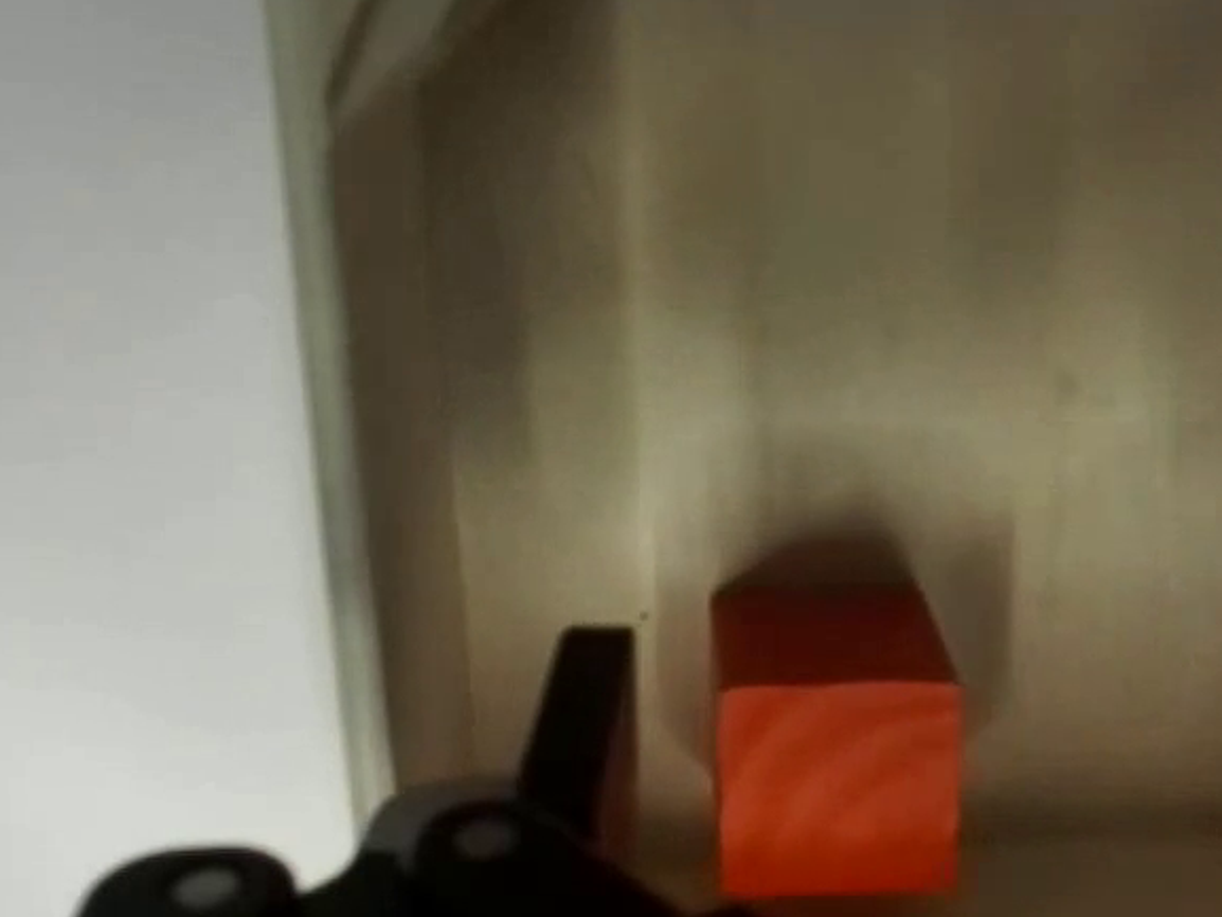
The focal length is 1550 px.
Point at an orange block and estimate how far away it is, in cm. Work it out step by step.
Pixel: (839, 714)
Opposite edges: (836, 590), (841, 895)
Size in the image = √((841 - 836)² + (895 - 590)²) = 305 px
True size ≈ 4.0 cm
Distance = focal length × true size / size in the image = 1550 × 4.0 / 305 = 20.3 cm
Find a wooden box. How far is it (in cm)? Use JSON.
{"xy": [1112, 255], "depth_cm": 20.0}
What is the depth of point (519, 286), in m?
0.195
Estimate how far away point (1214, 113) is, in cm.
19.4
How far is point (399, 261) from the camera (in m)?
0.173
